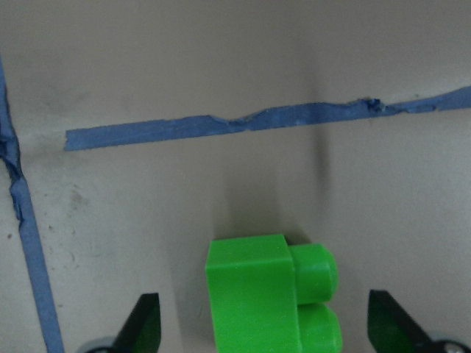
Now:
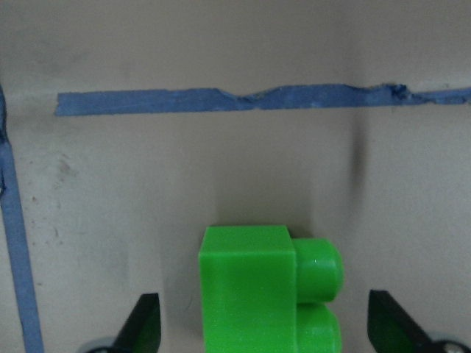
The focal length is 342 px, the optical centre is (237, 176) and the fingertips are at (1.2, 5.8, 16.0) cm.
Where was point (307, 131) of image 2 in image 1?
[295, 146]
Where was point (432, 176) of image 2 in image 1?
[412, 179]
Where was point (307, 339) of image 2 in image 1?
[310, 337]
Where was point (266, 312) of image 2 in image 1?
[270, 315]
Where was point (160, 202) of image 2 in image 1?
[166, 222]
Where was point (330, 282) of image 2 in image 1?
[325, 283]
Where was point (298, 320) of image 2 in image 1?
[300, 320]
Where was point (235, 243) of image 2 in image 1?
[237, 255]
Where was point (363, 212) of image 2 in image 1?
[352, 217]
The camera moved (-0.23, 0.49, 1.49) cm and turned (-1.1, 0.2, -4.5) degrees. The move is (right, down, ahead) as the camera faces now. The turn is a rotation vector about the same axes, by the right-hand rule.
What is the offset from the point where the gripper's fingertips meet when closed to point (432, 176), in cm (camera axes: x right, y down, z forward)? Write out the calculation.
Same point in image 1: (412, 179)
Lens distortion: small
With the camera's turn undone = (412, 179) rotated by (1.1, -0.2, 4.5) degrees = (410, 186)
Parallax in x = 410 - 432 = -22 px
Pixels from centre = 410 - 237 = 173 px
Depth = (focal length × move right - pixels from centre × move ahead) / parallax = (342 × (-0.23) - 173 × 1.49) / (-22) = (-78.66 - 257.77) / (-22) = -336.43 / (-22) = 15.3 cm
Right of the camera = (x - centre x) × depth / focal length = (432 - 237) × 15.3 / 342 = 8.7 cm
Down from the camera = (y - centre y) × depth / focal length = (176 - 176) × 15.3 / 342 = 0.0 cm
Offset = (right, down, depth) - fingertips = (8.7, 0.0, 15.3) - (1.2, 5.8, 16.0) = (7.5, -5.8, -0.7) cm
If I closed now, would that point be between the fingertips? no
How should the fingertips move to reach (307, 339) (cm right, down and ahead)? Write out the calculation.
Same point in image 1: (310, 337)
Lens distortion: small
With the camera's turn undone = (310, 337) rotated by (1.1, -0.2, 4.5) degrees = (296, 334)
Parallax in x = 296 - 307 = -11 px
Pixels from centre = 296 - 237 = 59 px
Depth = (focal length × move right - pixels from centre × move ahead) / parallax = (342 × (-0.23) - 59 × 1.49) / (-11) = (-78.66 - 87.91) / (-11) = -166.57 / (-11) = 15.1 cm
Right of the camera = (x - centre x) × depth / focal length = (307 - 237) × 15.1 / 342 = 3.1 cm
Down from the camera = (y - centre y) × depth / focal length = (339 - 176) × 15.1 / 342 = 7.2 cm
Offset = (right, down, depth) - fingertips = (3.1, 7.2, 15.1) - (1.2, 5.8, 16.0) = (1.9, 1.4, -0.9) cm
If I closed now, would that point be between the fingertips? maybe
